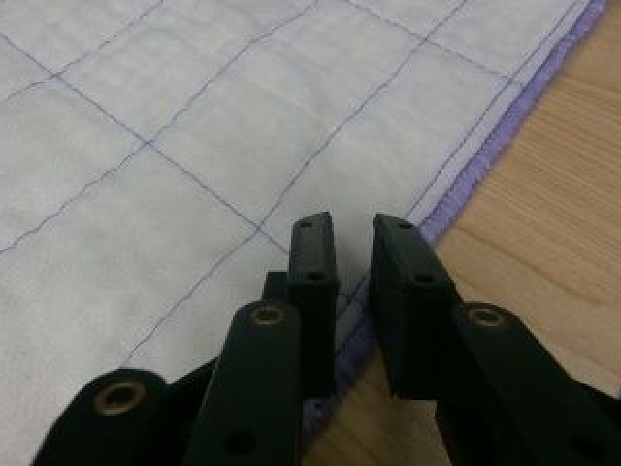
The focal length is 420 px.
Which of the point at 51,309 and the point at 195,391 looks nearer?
the point at 195,391

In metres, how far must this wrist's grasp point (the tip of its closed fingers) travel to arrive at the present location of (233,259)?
0.031

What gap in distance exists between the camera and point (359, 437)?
0.099 m

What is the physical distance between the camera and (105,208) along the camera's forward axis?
0.405 feet

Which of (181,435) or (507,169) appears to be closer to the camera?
(181,435)

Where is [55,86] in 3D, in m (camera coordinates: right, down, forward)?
(-0.089, -0.051, 0.146)

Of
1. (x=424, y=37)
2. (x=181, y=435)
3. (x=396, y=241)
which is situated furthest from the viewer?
(x=424, y=37)

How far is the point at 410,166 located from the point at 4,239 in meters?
0.121

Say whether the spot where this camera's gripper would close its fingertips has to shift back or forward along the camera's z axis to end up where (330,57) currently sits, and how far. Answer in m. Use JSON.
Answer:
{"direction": "forward", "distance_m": 0.040}

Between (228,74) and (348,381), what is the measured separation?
0.110 meters

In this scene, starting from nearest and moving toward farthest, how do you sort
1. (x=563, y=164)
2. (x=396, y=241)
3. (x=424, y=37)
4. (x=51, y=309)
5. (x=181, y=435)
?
(x=181, y=435), (x=396, y=241), (x=51, y=309), (x=563, y=164), (x=424, y=37)

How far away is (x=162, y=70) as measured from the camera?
148 mm

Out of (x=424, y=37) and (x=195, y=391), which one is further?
(x=424, y=37)

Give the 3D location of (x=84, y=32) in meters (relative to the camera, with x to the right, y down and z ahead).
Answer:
(-0.086, -0.076, 0.159)

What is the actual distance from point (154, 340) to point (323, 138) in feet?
0.261

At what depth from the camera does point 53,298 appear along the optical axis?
0.366ft

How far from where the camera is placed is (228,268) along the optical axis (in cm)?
11.8

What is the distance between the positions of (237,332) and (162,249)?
0.062 meters

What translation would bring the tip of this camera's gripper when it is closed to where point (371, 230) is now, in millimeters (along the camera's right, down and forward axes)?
(9, -7, 13)

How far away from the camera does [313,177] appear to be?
13.3cm

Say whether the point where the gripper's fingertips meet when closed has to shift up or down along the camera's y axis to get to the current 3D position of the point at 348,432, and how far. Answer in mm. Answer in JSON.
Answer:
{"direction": "down", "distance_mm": 41}

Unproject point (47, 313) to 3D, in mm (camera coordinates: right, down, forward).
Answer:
(-69, 21, 109)

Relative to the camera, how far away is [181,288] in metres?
0.115

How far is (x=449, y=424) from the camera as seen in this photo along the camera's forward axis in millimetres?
69

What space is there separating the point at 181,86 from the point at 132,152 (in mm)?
31

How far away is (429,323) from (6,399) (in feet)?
0.329

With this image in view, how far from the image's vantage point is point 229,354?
0.199ft
